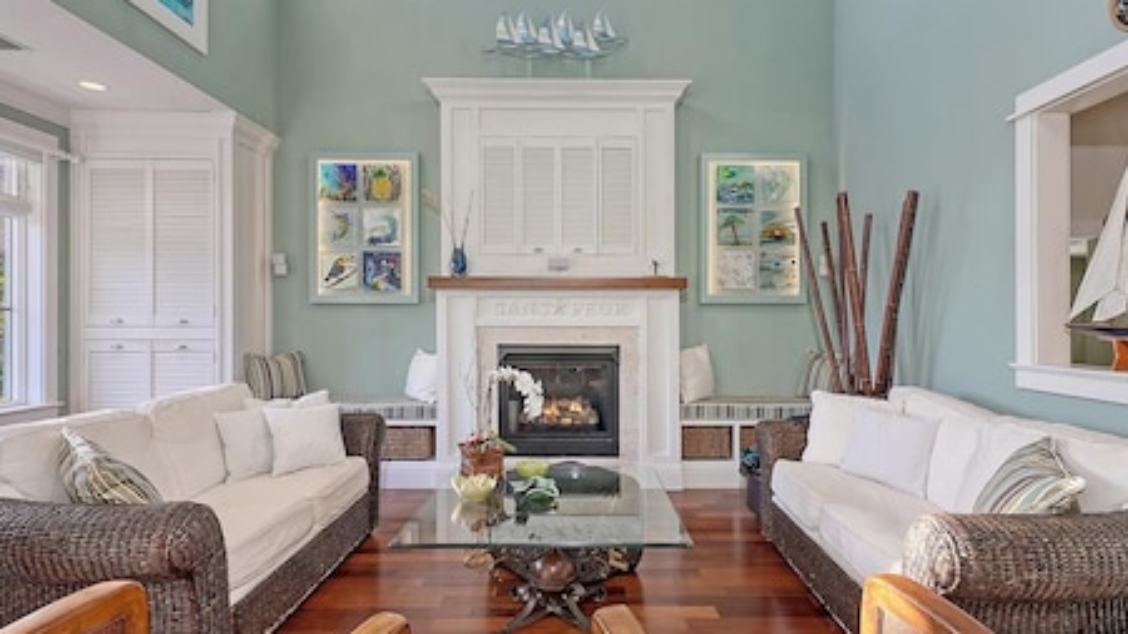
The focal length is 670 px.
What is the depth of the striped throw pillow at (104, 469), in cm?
205.9
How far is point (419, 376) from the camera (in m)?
4.879
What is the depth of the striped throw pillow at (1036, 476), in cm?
193.3
